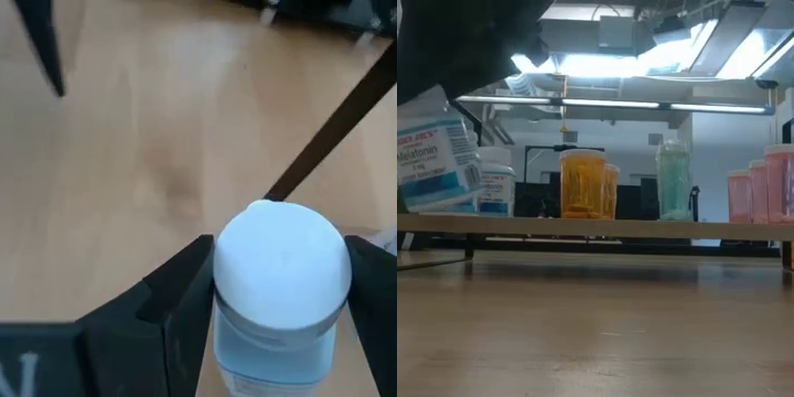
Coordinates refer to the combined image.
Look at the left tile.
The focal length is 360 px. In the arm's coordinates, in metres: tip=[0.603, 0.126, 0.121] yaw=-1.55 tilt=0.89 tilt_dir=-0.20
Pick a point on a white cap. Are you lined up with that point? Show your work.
White cap: pixel (281, 259)
Spot straight below the gripper: (275, 258)
Error right in the image: about -0.001 m
Error up in the image: about -0.003 m
Image right, in the arm's axes = (cos(yaw), sin(yaw)) = (cos(-1.55), sin(-1.55)) = (0.021, -1.000)
Image up, in the arm's axes = (-sin(yaw), cos(yaw)) = (1.000, 0.021)
Move = error right * image right + error up * image up = -0.001 * (0.021, -1.000) + (-0.003) * (1.000, 0.021) = (-0.003, 0.001) m
New position = tip + move = (0.603, 0.126) + (-0.003, 0.001) = (0.600, 0.127) m
Length of the move = sqrt((-0.003)^2 + 0.001^2) = 0.003 m
Lined up (within 0.02 m)? 0.003 < 0.02, so yes
